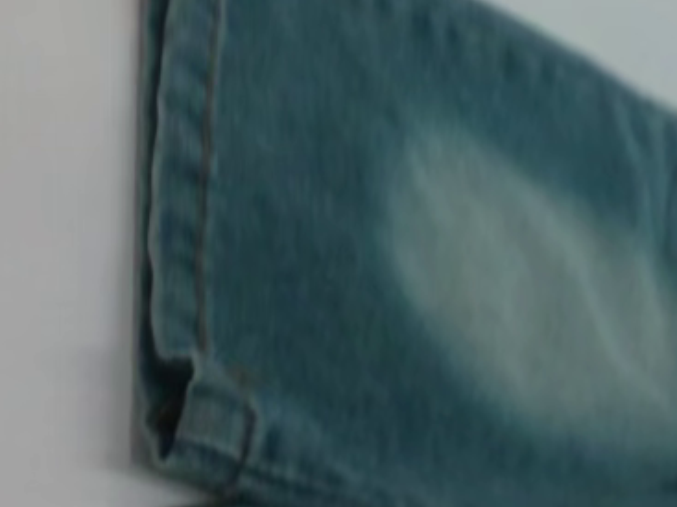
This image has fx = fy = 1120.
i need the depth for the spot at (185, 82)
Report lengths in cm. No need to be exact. roughly 29 cm
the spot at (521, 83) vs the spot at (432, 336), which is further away the spot at (521, 83)
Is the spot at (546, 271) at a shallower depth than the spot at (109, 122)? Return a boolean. false
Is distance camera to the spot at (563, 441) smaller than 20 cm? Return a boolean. false
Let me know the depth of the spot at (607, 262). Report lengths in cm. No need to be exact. roughly 41 cm
